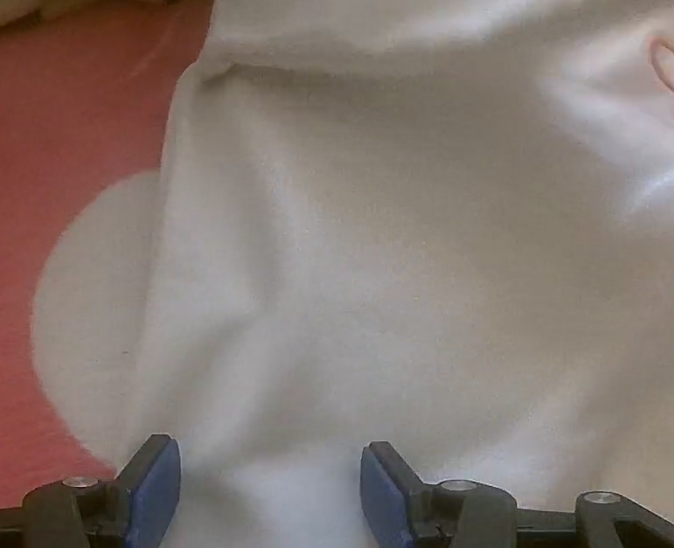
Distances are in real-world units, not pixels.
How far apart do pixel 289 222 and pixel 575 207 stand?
0.327 feet

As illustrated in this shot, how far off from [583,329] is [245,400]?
0.103 meters

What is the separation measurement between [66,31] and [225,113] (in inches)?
4.07

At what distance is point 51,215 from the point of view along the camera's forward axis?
20.9cm

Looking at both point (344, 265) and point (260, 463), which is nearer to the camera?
point (260, 463)

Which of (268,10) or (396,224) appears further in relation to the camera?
(268,10)

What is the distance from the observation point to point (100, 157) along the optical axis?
0.224 m

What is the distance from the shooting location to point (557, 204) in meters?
0.218

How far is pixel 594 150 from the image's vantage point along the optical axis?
23.4 centimetres

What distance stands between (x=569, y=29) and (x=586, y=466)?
206 mm

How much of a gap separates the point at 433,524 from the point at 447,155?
0.509ft

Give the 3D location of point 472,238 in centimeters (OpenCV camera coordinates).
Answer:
(4.4, -1.2, 20.7)

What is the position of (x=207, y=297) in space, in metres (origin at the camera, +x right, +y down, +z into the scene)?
(-0.038, 0.007, 0.189)

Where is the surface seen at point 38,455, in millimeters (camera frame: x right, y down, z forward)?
(-82, 50, 162)

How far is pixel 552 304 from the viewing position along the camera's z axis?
194 mm

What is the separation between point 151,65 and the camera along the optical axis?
0.830 feet

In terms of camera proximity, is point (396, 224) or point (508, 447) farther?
point (396, 224)

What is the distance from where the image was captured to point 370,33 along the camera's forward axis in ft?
0.837

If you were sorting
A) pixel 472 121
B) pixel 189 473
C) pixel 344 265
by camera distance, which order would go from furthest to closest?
pixel 472 121
pixel 344 265
pixel 189 473

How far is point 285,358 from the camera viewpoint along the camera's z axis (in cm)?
17.8

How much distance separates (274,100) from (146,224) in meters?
0.069

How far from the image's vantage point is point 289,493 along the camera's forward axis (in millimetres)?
157

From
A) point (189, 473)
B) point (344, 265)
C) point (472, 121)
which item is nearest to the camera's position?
point (189, 473)
